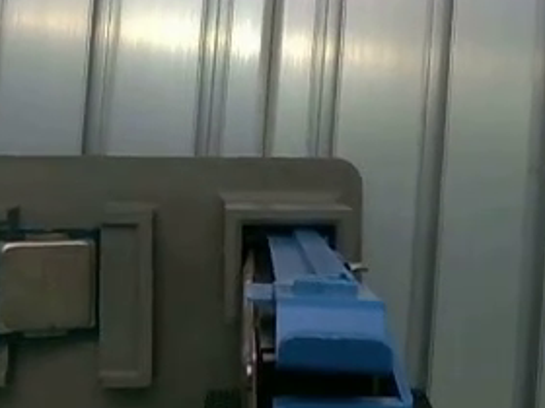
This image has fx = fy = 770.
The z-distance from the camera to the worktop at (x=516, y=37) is 27.7 cm.
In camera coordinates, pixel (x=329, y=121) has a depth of 27.5 cm.
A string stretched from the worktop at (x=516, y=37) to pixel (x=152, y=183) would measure 14.1 cm.
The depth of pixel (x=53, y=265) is 25.6 cm.
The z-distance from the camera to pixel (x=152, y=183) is 26.4 cm.
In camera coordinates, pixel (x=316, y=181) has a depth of 26.9 cm.
